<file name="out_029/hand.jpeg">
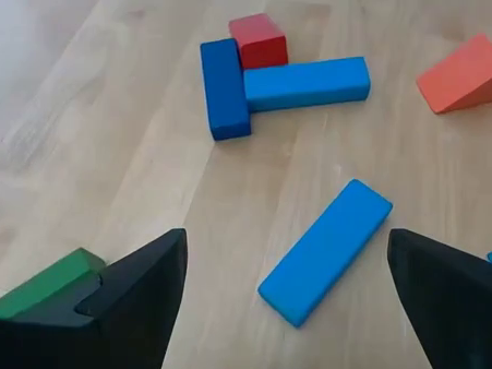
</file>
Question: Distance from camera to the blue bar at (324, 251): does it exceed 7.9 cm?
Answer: Yes

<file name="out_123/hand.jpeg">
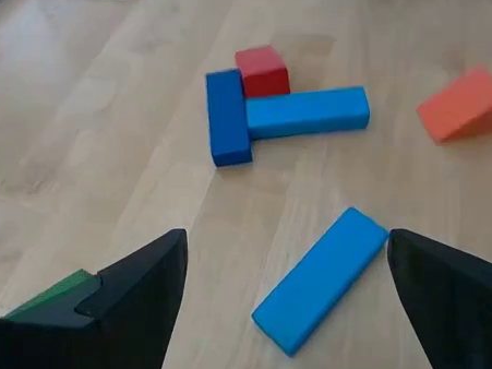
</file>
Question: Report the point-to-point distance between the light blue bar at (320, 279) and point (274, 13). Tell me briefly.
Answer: Around 23.2 cm, point to point.

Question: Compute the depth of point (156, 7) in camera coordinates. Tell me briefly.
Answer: Point (156, 7) sits about 32.7 cm away.

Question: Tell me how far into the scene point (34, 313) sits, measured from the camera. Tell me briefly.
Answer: It's 6.0 cm away.

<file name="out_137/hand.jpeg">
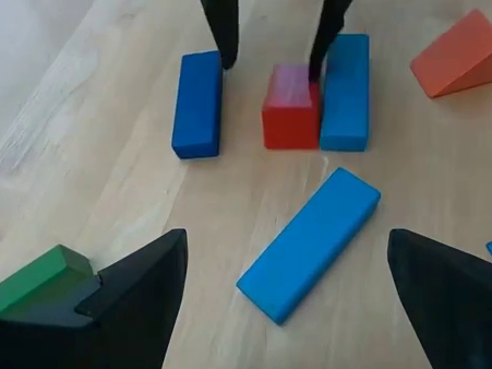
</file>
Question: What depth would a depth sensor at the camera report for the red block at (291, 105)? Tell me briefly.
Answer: The depth is 18.2 cm.

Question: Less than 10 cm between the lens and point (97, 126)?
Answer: No

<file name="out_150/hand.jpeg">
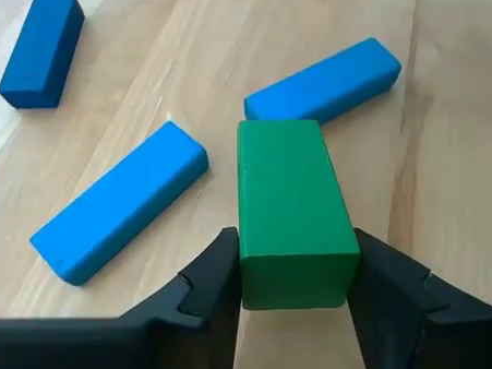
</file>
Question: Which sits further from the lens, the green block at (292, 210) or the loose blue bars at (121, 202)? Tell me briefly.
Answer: The farther one is the loose blue bars.

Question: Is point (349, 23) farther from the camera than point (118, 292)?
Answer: Yes

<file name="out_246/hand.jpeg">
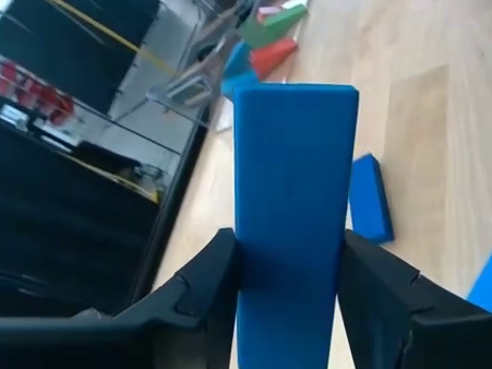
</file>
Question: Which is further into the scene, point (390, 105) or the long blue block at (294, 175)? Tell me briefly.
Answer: The more distant is point (390, 105).

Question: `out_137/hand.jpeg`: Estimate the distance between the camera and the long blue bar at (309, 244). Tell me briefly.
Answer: Estimated at 15.8 cm.

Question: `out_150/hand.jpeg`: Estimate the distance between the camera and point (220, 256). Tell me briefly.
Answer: Approximately 8.4 cm.

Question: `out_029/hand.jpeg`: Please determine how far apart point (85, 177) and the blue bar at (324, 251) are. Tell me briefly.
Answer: The distance is about 14.9 cm.

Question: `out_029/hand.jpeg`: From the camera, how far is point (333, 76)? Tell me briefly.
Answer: The camera is 21.5 cm from point (333, 76).

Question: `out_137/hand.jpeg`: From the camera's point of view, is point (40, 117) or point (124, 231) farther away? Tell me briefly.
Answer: Point (40, 117).

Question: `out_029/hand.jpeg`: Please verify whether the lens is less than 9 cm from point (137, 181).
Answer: No

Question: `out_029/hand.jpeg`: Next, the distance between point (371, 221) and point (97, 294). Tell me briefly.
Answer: ~13.8 cm

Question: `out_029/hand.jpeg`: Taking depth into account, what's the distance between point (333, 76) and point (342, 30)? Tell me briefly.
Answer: I get 6.0 cm.

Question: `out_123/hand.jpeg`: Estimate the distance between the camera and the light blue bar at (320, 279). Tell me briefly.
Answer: I'd say 16.7 cm.

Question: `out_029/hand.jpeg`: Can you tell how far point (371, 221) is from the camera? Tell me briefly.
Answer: 17.1 cm or so.

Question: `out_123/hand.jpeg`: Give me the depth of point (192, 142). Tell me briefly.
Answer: Close to 23.9 cm.

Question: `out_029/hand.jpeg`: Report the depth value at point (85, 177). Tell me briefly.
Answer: Close to 21.7 cm.

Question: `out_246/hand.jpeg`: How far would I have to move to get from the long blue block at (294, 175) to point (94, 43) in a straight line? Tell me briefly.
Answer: That's roughly 428.4 cm.

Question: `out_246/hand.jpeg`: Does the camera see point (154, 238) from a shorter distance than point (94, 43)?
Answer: Yes

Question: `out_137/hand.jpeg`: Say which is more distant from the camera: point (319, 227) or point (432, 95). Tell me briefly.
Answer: It would be point (432, 95).

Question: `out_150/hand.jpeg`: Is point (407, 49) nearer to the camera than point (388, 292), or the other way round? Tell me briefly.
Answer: Point (388, 292).

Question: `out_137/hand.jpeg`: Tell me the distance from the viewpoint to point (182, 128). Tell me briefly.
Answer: It's about 20.2 cm away.

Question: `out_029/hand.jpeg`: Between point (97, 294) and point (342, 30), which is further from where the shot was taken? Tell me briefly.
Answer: Point (342, 30) is the more distant one.

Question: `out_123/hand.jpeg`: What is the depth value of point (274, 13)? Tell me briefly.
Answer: 29.9 cm.

